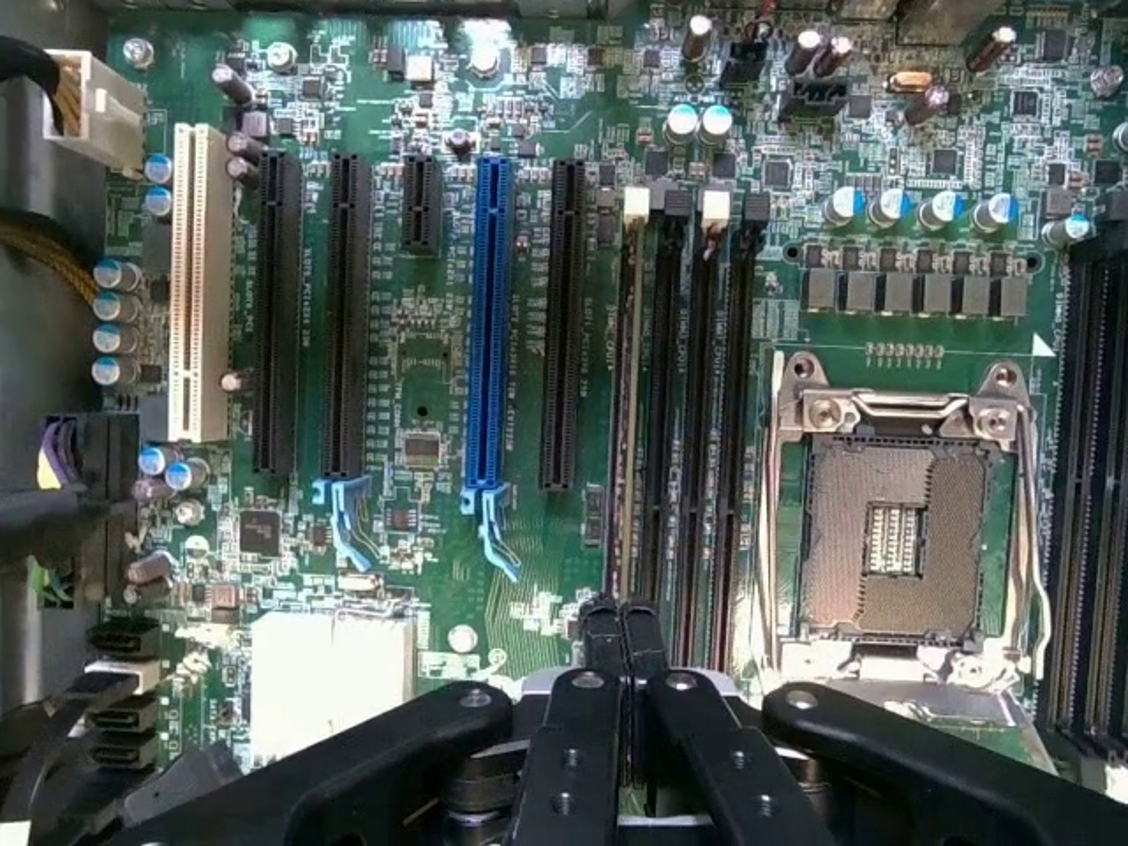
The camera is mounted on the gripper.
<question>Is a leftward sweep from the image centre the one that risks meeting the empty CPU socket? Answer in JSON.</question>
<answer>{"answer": "no"}</answer>
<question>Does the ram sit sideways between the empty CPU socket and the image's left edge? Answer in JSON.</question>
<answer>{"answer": "yes"}</answer>
